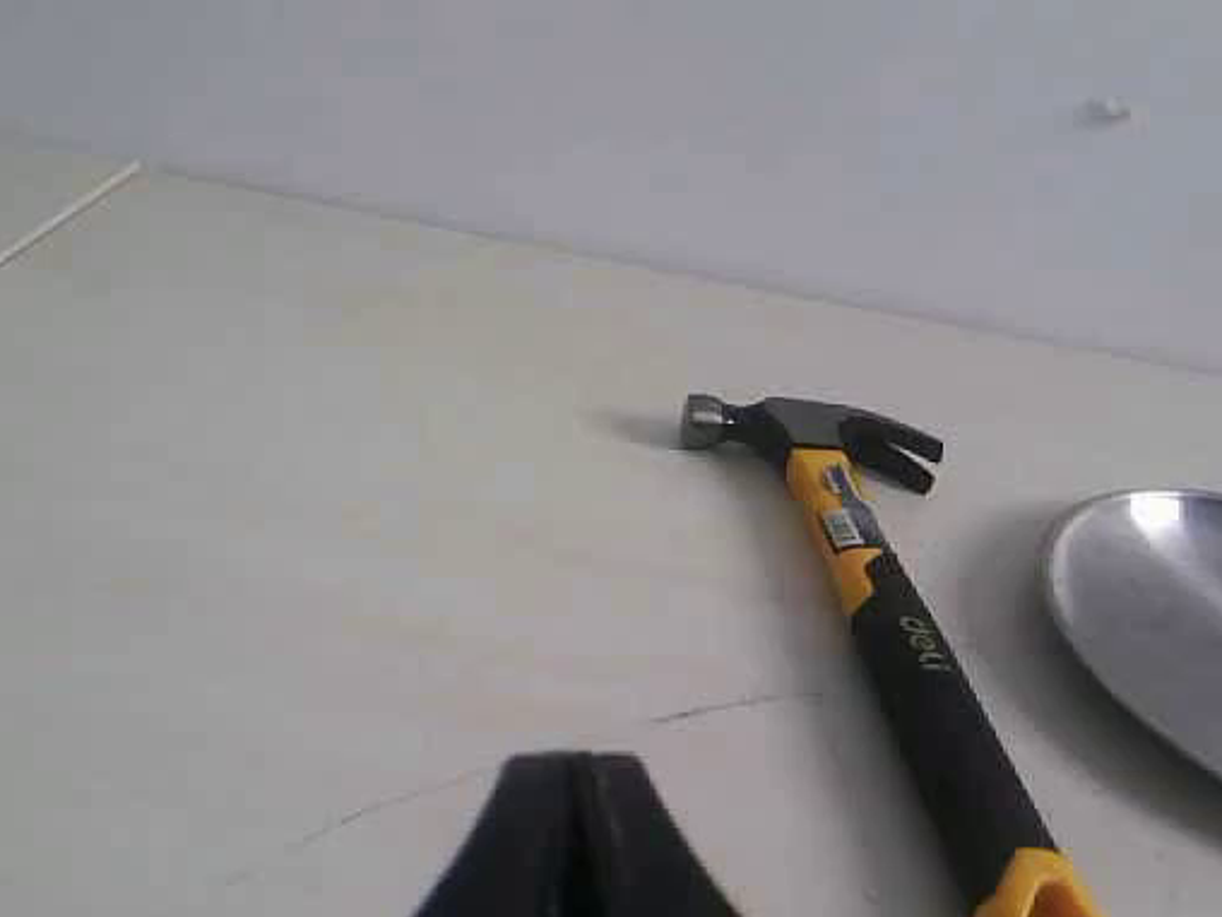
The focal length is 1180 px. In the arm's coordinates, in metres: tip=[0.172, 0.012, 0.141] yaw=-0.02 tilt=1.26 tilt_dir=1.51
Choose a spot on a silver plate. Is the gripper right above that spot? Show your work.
Silver plate: at (1211, 639)
Where the gripper would land: below the picture
Error right in the picture ≈ 0.263 m
Error up in the picture ≈ 0.248 m
Picture right, in the arm's axes = (cos(yaw), sin(yaw)) = (cos(-0.02), sin(-0.02)) = (1.000, -0.020)
Picture up, in the arm's axes = (-sin(yaw), cos(yaw)) = (0.020, 1.000)
Move = error right × picture right + error up × picture up = 0.263 × (1.000, -0.020) + 0.248 × (0.020, 1.000) = (0.268, 0.243) m
Target = tip + move = (0.172, 0.012) + (0.268, 0.243) = (0.440, 0.255) m
Length of the move = √(0.268² + 0.243²) = 0.362 m
Lined up (within 0.02 m)? 0.362 ≥ 0.02, so no
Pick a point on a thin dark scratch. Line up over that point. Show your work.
Thin dark scratch: at (739, 703)
Where the gripper would land: below the picture
Error right in the picture ≈ 0.077 m
Error up in the picture ≈ 0.192 m
Picture right, in the arm's axes = (cos(yaw), sin(yaw)) = (cos(-0.02), sin(-0.02)) = (1.000, -0.020)
Picture up, in the arm's axes = (-sin(yaw), cos(yaw)) = (0.020, 1.000)
Move = error right × picture right + error up × picture up = 0.077 × (1.000, -0.020) + 0.192 × (0.020, 1.000) = (0.081, 0.190) m
Target = tip + move = (0.172, 0.012) + (0.081, 0.190) = (0.253, 0.202) m
Length of the move = √(0.081² + 0.190²) = 0.207 m
Already lined up (within 0.02 m)? 0.207 ≥ 0.02, so no
